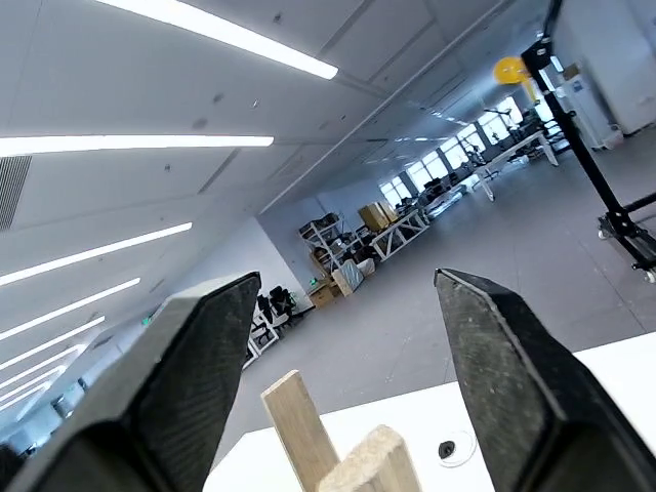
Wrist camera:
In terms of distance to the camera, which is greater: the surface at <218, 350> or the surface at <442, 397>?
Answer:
the surface at <442, 397>
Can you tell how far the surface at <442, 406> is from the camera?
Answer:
46.1 cm
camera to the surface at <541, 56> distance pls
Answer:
114.2 cm
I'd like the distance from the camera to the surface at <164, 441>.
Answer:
5.8 cm
